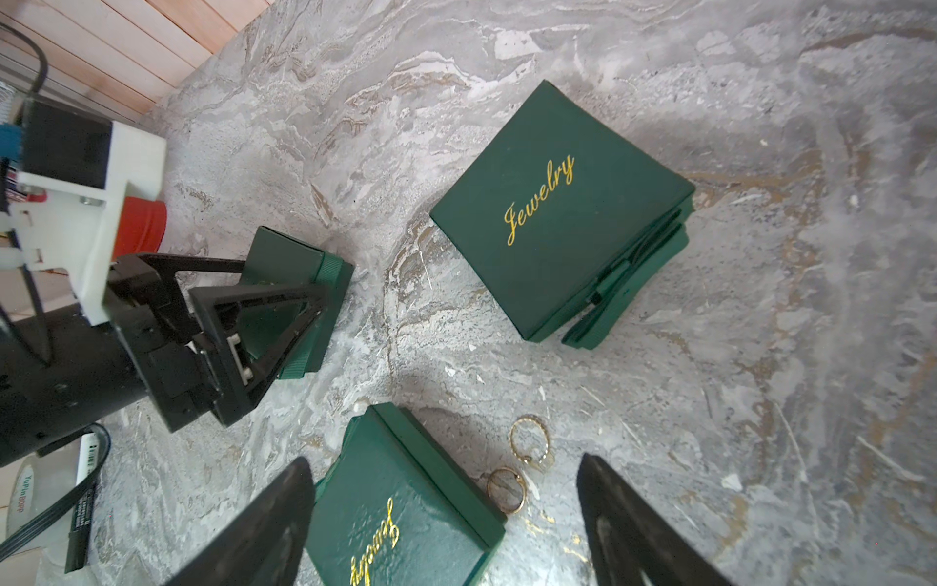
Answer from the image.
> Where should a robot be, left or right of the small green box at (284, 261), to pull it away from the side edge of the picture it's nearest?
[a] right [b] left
[a]
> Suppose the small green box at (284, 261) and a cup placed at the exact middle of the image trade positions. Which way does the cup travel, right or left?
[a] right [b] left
[b]
